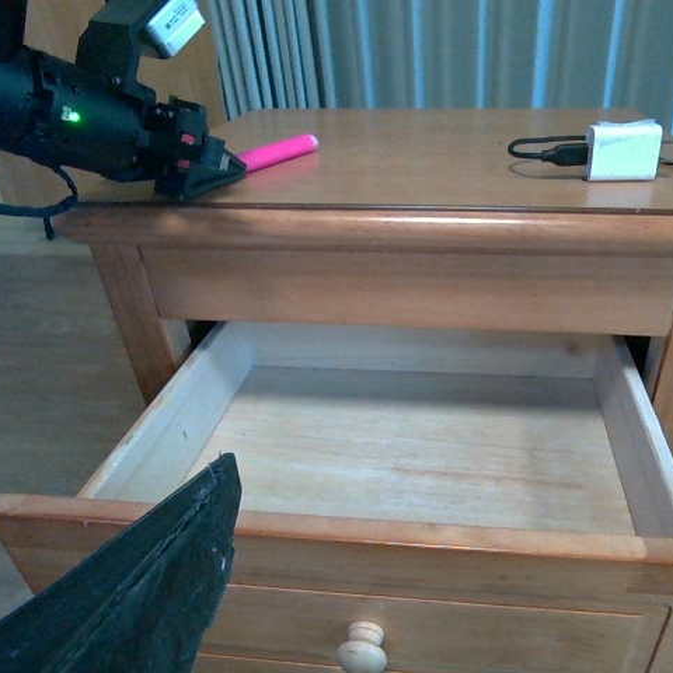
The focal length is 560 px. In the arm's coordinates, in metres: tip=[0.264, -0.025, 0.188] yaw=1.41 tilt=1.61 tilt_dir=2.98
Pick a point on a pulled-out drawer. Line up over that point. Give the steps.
Pulled-out drawer: at (331, 533)
Spot straight below the gripper: below the picture
Error right in the picture ≈ -0.052 m
Error up in the picture ≈ 0.106 m
Picture right, in the arm's axes = (cos(yaw), sin(yaw)) = (cos(1.41), sin(1.41)) = (0.160, 0.987)
Picture up, in the arm's axes = (-sin(yaw), cos(yaw)) = (-0.987, 0.160)
Move = error right × picture right + error up × picture up = -0.052 × (0.160, 0.987) + 0.106 × (-0.987, 0.160) = (-0.113, -0.034) m
New position = tip + move = (0.264, -0.025) + (-0.113, -0.034) = (0.151, -0.059) m
Distance to move = √((-0.113)² + (-0.034)²) = 0.118 m
Lined up before the move (within 0.02 m)? 0.118 ≥ 0.02, so no
